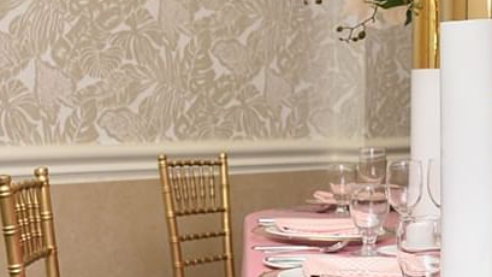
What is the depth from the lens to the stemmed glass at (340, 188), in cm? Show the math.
Opposite edges: (343, 163), (339, 212)
Real size across the view: about 13.4 cm
Size in the image = sqrt((343 - 339)^2 + (212 - 163)^2) = 49 px
Focal length: about 1070 px
Distance from the camera = focal length * real size / size in the image = 1070 * 13.4 / 49 = 292.6 cm
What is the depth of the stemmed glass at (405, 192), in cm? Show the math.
Opposite edges: (407, 157), (402, 219)
Real size across the view: about 11.2 cm
Size in the image = sqrt((407 - 402)^2 + (219 - 157)^2) = 62 px
Distance from the camera = focal length * real size / size in the image = 1070 * 11.2 / 62 = 193.3 cm
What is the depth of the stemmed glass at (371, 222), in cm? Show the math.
Opposite edges: (368, 182), (368, 255)
Real size across the view: about 14.0 cm
Size in the image = 255 - 182 = 73 px
Distance from the camera = focal length * real size / size in the image = 1070 * 14.0 / 73 = 205.2 cm
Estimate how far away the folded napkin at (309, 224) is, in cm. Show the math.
Opposite edges: (274, 223), (354, 224)
Real size across the view: about 18.8 cm
Size in the image = sqrt((354 - 274)^2 + (224 - 223)^2) = 80 px
Distance from the camera = focal length * real size / size in the image = 1070 * 18.8 / 80 = 251.4 cm
